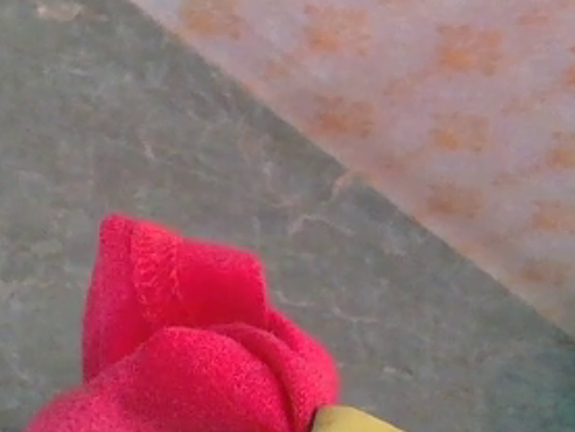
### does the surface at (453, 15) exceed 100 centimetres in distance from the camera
nope

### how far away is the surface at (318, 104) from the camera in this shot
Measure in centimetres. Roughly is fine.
65

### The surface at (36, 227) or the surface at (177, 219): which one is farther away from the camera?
surface at (177, 219)

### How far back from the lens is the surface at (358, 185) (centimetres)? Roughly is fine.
70

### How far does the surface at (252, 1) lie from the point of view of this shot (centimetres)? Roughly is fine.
57

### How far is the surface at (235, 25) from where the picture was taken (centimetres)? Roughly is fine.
59

